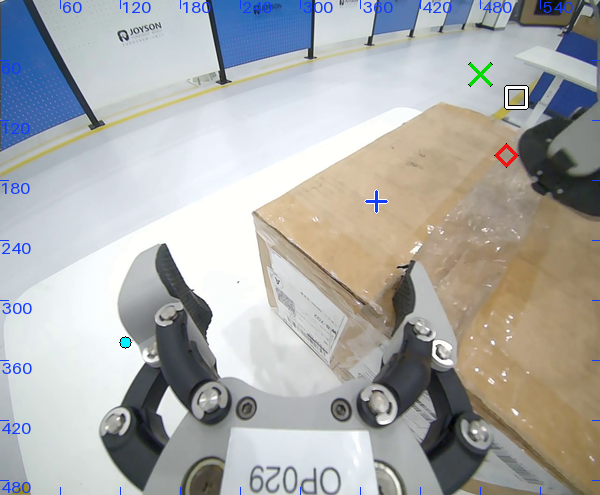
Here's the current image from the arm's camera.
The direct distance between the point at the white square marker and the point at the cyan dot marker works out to 398 cm.
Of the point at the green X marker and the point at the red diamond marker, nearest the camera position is the point at the red diamond marker.
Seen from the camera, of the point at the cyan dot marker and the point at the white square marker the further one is the point at the white square marker.
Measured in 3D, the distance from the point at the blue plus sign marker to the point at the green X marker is 425 cm.
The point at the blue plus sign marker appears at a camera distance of 17 cm.
